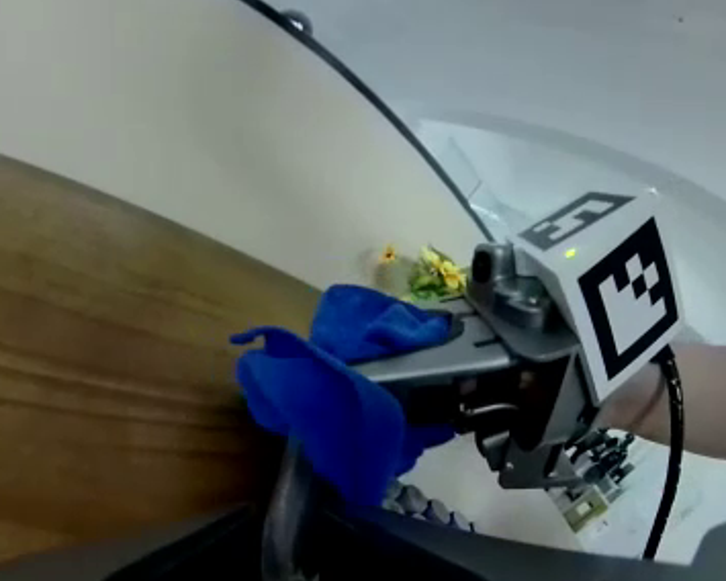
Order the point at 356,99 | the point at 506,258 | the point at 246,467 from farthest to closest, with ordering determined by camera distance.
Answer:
the point at 356,99 → the point at 506,258 → the point at 246,467

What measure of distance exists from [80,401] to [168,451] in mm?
44

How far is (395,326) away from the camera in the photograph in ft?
0.545

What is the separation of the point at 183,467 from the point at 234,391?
0.213ft

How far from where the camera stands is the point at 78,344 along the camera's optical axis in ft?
0.350

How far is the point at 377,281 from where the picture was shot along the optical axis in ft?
1.787

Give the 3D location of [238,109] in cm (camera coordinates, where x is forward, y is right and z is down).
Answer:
(31.4, -12.8, -20.9)

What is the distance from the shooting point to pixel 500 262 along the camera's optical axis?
17.3 cm

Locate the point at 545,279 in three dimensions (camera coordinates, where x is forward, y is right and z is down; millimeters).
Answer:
(156, 93, -8)

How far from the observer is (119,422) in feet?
0.305

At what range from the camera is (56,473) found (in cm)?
5.8

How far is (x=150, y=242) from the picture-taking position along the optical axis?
0.246m

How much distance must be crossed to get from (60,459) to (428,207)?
21.32 inches

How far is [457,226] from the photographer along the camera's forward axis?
0.577m

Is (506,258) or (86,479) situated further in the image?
(506,258)

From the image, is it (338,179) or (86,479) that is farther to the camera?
(338,179)

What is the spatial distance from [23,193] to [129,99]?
0.147 meters
